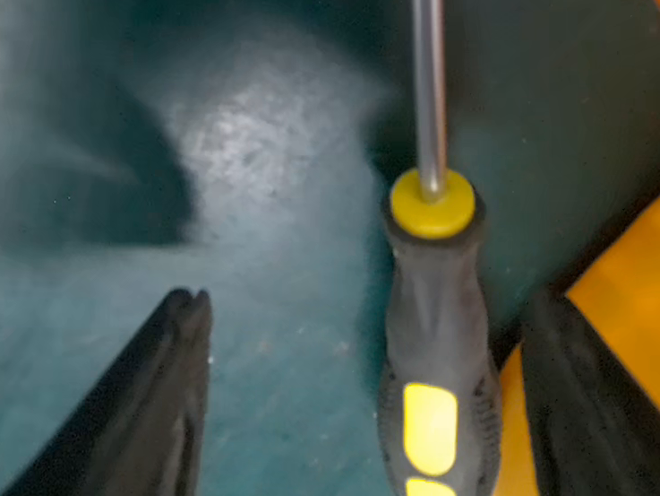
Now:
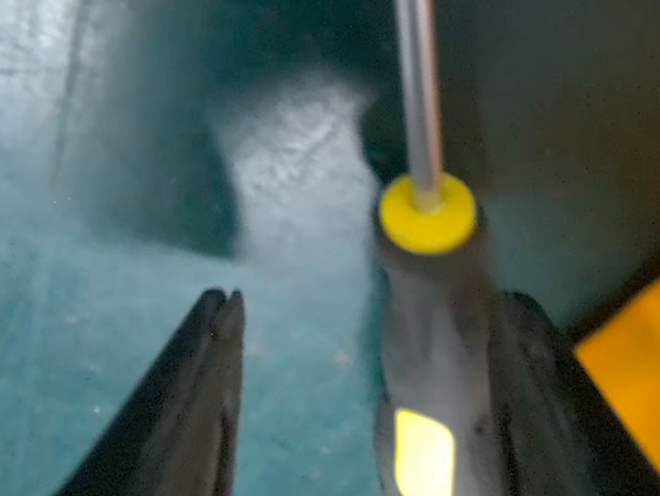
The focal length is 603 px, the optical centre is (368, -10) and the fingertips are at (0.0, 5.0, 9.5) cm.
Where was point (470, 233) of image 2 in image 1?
[471, 217]
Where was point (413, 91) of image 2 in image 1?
[424, 96]
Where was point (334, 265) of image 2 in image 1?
[338, 260]
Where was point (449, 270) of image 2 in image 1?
[454, 251]
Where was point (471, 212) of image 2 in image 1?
[471, 198]
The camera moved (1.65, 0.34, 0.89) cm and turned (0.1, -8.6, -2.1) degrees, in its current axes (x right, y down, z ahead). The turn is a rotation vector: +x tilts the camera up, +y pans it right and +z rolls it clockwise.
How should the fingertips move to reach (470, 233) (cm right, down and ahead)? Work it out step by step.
Same point in image 1: (471, 217)
Lens distortion: small
With the camera's turn undone = (471, 217) rotated by (-0.1, 8.6, 2.1) degrees = (559, 232)
Parallax in x = 559 - 470 = 89 px
Pixels from centre = 559 - 368 = 191 px
Depth = (focal length * move right - pixels from centre * move ahead) / parallax = (603 * 1.65 - 191 * 0.89) / 89 = (994.95 - 169.99) / 89 = 824.96 / 89 = 9.3 cm
Right of the camera ≈ 1.6 cm
Down from the camera ≈ 3.5 cm
Offset = (right, down, depth) - fingertips = (1.6, 3.5, 9.3) - (0.0, 5.0, 9.5) = (1.6, -1.5, -0.2) cm
Is that point where the fingertips would close? maybe
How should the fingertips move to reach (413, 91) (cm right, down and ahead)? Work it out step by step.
Same point in image 1: (424, 96)
Lens distortion: small
With the camera's turn undone = (424, 96) rotated by (-0.1, 8.6, 2.1) degrees = (513, 104)
Parallax in x = 513 - 413 = 100 px
Pixels from centre = 513 - 368 = 145 px
Depth = (focal length * move right - pixels from centre * move ahead) / parallax = (603 * 1.65 - 145 * 0.89) / 100 = (994.95 - 129.05) / 100 = 865.9 / 100 = 8.7 cm
Right of the camera = (x - centre x) * depth / focal length = (413 - 368) * 8.7 / 603 = 0.6 cm
Down from the camera = (y - centre y) * depth / focal length = (91 - (-10)) * 8.7 / 603 = 1.5 cm
Offset = (right, down, depth) - fingertips = (0.6, 1.5, 8.7) - (0.0, 5.0, 9.5) = (0.6, -3.5, -0.8) cm
Is that point where the fingertips would close? no
